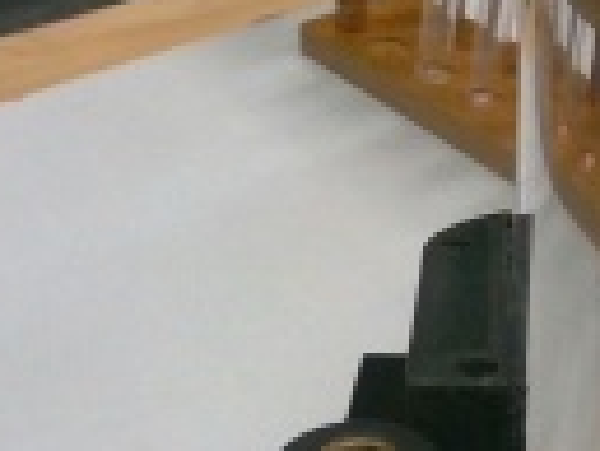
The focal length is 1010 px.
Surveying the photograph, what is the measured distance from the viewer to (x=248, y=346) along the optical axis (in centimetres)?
32.8

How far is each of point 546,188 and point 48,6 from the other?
6.577ft

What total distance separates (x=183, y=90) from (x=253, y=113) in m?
0.04

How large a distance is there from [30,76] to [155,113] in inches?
3.99

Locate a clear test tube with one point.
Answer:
[597,285]

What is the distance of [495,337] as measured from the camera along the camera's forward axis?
0.08 m

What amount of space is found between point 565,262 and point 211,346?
26.1cm

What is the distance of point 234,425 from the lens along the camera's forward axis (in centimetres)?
30.2

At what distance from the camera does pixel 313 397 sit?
30.9 centimetres

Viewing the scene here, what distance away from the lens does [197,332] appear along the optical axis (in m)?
0.34

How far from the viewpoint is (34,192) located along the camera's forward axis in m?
0.40

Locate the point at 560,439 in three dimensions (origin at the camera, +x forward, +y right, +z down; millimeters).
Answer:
(84, 22, 18)

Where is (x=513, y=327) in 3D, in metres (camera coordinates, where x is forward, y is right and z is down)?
(0.080, 0.017, 0.008)

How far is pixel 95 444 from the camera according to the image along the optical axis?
0.30 meters

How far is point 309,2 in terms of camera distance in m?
0.58
